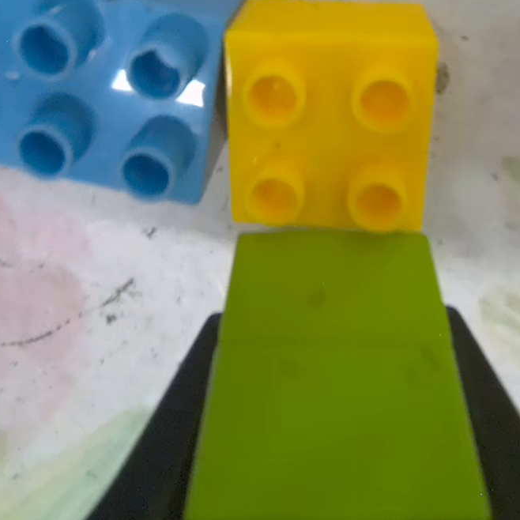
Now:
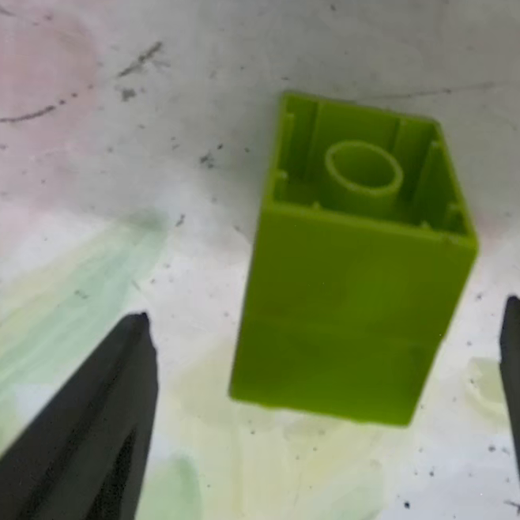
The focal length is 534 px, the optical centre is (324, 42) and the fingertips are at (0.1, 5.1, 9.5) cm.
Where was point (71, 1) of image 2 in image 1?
[57, 254]
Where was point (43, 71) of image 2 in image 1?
[40, 306]
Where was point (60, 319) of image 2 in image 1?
[76, 495]
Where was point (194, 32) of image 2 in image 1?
[159, 270]
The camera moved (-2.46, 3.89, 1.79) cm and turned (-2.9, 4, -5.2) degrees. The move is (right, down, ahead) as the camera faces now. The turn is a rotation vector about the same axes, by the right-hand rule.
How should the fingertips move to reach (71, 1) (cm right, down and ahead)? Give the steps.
Match in image 1: (57, 254)
Lens distortion: small, but non-square pixels can throw off triangulation
Depth by eye: about 9.8 cm
Right of the camera = (x - centre x) * depth / focal length = (71 - 324) * 9.8 / 534 = -4.6 cm
Down from the camera = (y - centre y) * depth / focal length = (1 - 42) * 9.8 / 534 = -0.8 cm
Offset = (right, down, depth) - fingertips = (-4.6, -0.8, 9.8) - (0.1, 5.1, 9.5) = (-4.7, -5.9, 0.3) cm
Between the fingers? no
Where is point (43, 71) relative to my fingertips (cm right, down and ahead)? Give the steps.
Match in image 1: (40, 306)
Lens distortion: small, but non-square pixels can throw off triangulation
Depth by eye: about 10.3 cm
Right of the camera = (x - centre x) * depth / focal length = (43 - 324) * 10.3 / 534 = -5.4 cm
Down from the camera = (y - centre y) * depth / focal length = (71 - 42) * 10.3 / 534 = 0.6 cm
Offset = (right, down, depth) - fingertips = (-5.4, 0.6, 10.3) - (0.1, 5.1, 9.5) = (-5.5, -4.5, 0.8) cm
Between the fingers? no
